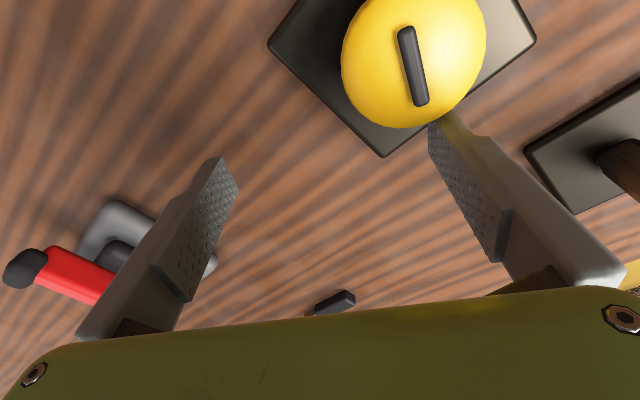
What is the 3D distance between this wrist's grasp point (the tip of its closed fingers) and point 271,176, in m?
0.061

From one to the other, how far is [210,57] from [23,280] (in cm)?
18.5

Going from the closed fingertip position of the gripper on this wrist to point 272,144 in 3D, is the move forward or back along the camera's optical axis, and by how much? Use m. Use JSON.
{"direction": "forward", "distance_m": 0.034}

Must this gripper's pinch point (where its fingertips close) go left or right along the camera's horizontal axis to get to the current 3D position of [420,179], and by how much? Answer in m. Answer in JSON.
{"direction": "right", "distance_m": 0.064}

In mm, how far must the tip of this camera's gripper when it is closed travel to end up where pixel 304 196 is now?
64

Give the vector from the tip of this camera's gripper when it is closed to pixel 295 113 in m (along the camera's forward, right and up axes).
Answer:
(0.021, -0.016, 0.026)

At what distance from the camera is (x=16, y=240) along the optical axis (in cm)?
25.8

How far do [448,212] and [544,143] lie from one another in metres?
0.069

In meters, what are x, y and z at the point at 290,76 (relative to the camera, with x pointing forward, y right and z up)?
(0.152, -0.016, 0.065)

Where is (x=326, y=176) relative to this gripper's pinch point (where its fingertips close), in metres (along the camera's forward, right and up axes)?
(0.047, 0.002, -0.007)

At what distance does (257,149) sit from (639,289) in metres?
1.993

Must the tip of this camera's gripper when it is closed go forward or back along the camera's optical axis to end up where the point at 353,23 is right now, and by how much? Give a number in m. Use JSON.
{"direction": "back", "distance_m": 0.045}

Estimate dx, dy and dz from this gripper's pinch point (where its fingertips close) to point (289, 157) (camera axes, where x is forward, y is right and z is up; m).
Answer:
(0.039, -0.021, 0.004)

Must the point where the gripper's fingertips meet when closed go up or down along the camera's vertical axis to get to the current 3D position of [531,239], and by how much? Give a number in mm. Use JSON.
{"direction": "down", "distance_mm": 32}

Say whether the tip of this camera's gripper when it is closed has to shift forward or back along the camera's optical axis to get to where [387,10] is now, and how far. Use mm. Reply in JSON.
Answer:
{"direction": "back", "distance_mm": 51}

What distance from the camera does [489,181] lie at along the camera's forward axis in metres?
0.083

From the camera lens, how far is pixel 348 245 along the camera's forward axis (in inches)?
9.16

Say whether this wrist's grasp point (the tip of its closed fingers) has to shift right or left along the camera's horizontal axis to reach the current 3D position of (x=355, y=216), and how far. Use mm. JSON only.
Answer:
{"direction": "right", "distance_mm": 24}

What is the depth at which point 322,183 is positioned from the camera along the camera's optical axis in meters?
0.195

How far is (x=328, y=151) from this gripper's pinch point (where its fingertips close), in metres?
0.036
